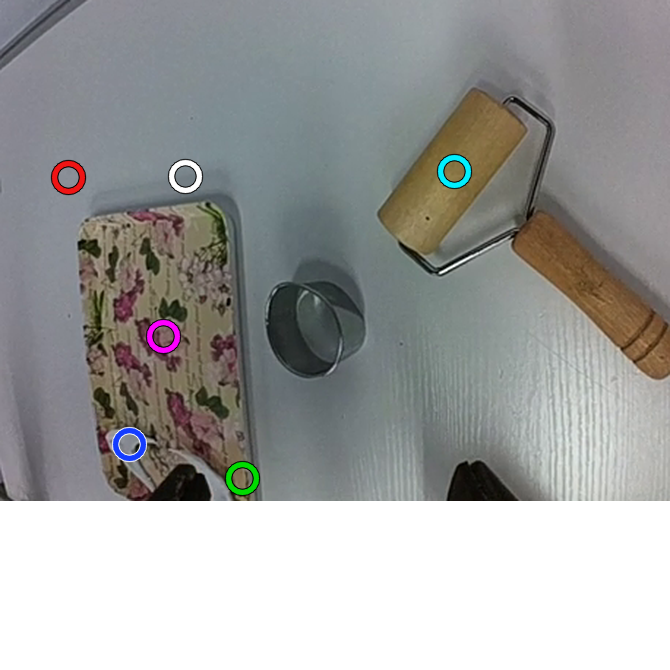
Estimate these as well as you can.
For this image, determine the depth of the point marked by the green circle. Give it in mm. About 392 millimetres.
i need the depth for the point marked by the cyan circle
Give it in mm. About 261 millimetres.
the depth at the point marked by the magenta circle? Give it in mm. About 429 millimetres.
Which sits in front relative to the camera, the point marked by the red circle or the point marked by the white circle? The point marked by the white circle.
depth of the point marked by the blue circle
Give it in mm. About 463 millimetres.
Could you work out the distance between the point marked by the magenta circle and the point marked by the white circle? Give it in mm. About 144 millimetres.
